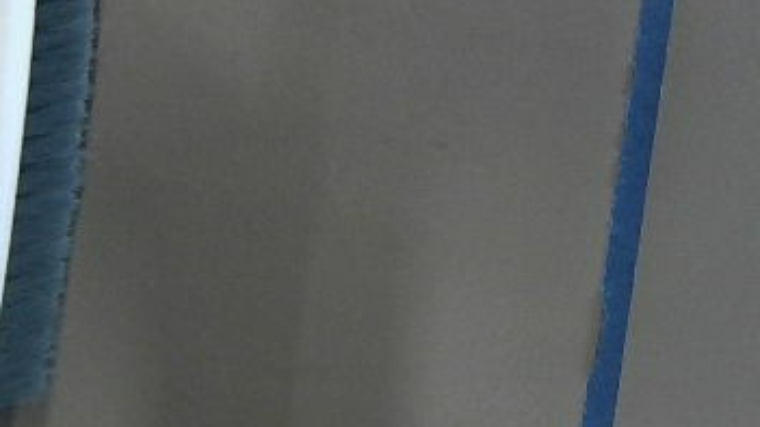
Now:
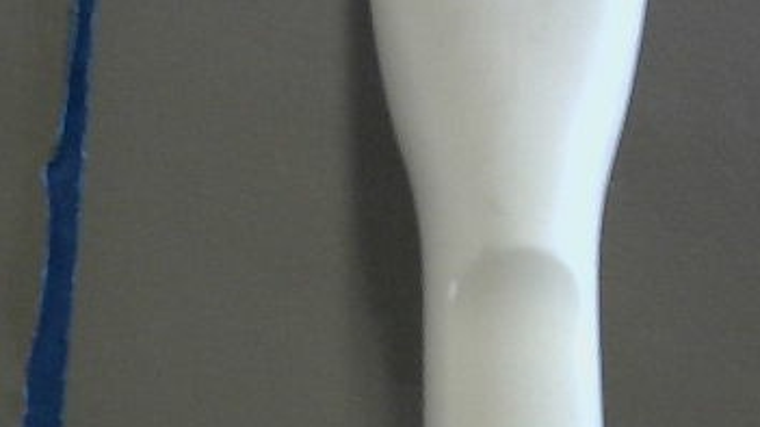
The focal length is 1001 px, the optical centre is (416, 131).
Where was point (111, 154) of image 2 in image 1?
out of view
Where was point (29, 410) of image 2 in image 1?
out of view
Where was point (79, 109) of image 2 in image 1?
out of view
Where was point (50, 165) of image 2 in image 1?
out of view
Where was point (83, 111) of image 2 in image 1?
out of view
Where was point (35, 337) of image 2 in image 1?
out of view
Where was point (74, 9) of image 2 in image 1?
out of view
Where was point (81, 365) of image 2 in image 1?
out of view
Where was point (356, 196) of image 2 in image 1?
out of view
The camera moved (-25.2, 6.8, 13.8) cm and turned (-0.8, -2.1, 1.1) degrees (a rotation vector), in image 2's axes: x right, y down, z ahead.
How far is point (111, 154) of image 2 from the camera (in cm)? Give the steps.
In image 1: out of view, so can't triangulate
Depth by eye ≈ 23.2 cm
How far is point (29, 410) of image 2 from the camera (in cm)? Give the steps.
In image 1: out of view, so can't triangulate
Depth by eye ≈ 23.9 cm
